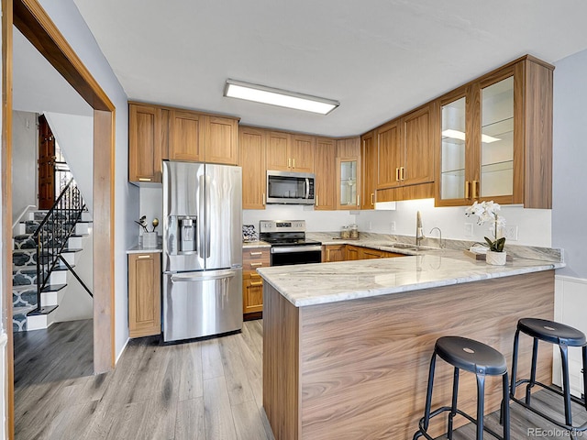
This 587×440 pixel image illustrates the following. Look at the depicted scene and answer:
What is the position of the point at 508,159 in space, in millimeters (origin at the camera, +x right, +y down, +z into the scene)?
(1733, -484, 2146)

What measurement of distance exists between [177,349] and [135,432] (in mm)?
1053

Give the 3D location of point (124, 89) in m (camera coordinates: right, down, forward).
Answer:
(-1.63, -1.26, 2.57)

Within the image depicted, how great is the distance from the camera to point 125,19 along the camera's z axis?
1654mm

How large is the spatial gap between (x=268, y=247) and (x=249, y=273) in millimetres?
395

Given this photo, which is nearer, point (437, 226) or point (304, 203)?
point (437, 226)

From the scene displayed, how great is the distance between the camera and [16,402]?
1812 millimetres

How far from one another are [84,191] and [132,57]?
6.41 ft

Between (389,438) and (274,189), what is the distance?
9.58ft

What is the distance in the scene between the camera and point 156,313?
110 inches

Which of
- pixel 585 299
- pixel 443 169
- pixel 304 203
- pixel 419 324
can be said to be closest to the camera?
pixel 419 324

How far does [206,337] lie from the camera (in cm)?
289

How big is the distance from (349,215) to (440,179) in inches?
78.2

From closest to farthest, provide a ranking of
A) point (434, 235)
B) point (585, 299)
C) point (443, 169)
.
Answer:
point (585, 299)
point (443, 169)
point (434, 235)

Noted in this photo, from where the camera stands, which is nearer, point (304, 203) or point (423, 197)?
point (423, 197)

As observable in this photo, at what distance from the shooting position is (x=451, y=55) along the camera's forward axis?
1998 millimetres

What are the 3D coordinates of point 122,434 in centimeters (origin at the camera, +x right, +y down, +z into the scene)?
(-101, 127, 157)

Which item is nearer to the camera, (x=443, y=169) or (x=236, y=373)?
(x=236, y=373)

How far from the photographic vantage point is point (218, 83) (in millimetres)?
2447

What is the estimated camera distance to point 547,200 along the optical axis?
6.91ft

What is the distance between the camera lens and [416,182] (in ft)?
9.77

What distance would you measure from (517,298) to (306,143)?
3028 millimetres

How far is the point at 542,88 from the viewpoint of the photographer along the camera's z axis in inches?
81.5
